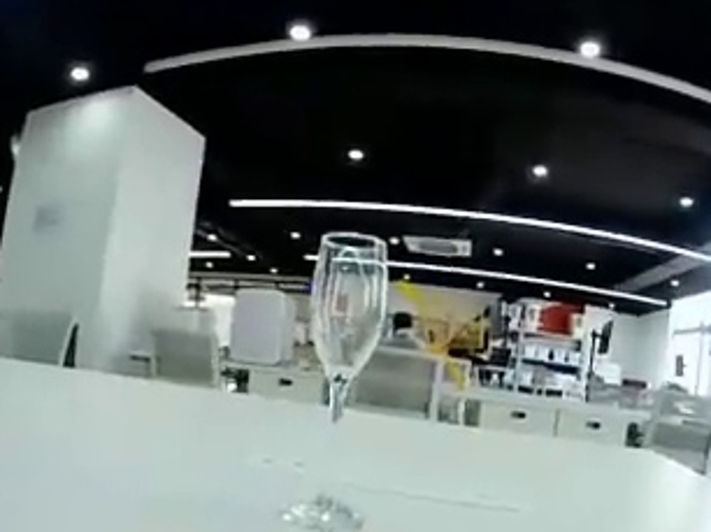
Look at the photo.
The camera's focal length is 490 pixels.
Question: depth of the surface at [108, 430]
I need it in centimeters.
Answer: 57.0

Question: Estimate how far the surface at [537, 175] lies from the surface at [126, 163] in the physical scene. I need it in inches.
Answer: 140.5

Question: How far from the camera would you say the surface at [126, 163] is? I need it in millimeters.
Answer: 2697

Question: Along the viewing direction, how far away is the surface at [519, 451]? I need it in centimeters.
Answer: 78.5

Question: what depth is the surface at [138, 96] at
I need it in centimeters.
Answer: 274.7

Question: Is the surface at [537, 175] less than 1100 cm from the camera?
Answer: Yes

